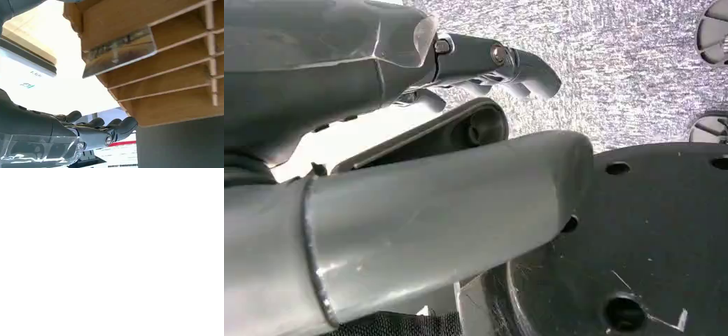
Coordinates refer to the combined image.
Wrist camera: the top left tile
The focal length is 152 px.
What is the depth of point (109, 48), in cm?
12.2
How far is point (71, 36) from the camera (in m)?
0.23
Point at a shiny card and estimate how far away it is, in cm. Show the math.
Position in the image: (119, 52)
Opposite edges: (85, 66), (153, 38)
Size in pixels = √((153 − 85)² + (66 − 38)²) = 74 px
Actual size ≈ 5.4 cm
Distance from the camera = focal length × actual size / size in pixels = 152 × 5.4 / 74 = 11.1 cm
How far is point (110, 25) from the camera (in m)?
0.13
